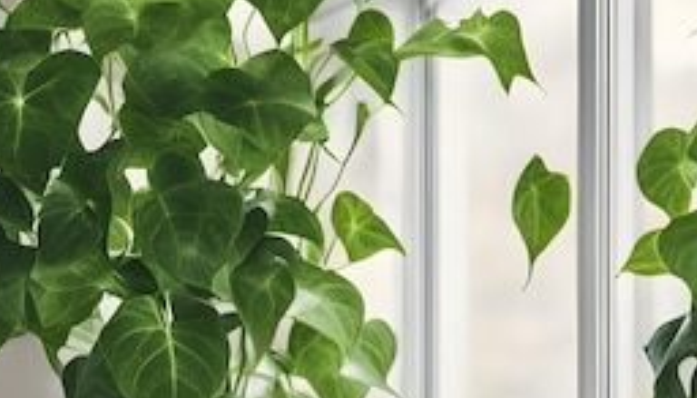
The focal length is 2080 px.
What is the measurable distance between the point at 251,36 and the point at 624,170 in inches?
46.5

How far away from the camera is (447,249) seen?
3.61 m

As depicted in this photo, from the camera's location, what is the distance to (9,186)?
302 cm

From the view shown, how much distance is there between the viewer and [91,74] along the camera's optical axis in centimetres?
291

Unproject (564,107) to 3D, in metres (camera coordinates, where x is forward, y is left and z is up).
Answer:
(3.16, -0.32, 0.14)

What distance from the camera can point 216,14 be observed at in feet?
9.89

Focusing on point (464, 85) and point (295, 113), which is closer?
point (295, 113)

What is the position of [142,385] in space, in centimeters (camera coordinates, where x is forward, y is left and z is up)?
(286, 28, -26)

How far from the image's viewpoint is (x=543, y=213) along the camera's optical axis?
269cm

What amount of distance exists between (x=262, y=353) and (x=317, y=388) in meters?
0.30

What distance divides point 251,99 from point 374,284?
895 mm

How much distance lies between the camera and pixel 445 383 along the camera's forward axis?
3.58m

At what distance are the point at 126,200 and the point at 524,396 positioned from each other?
709 mm

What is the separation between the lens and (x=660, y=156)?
7.20 ft

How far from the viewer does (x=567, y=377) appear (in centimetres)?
313

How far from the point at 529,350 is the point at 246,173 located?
0.54m

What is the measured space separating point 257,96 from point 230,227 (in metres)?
0.20

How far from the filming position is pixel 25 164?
291cm

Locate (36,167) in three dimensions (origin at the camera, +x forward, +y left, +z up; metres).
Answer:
(2.91, 0.44, 0.04)
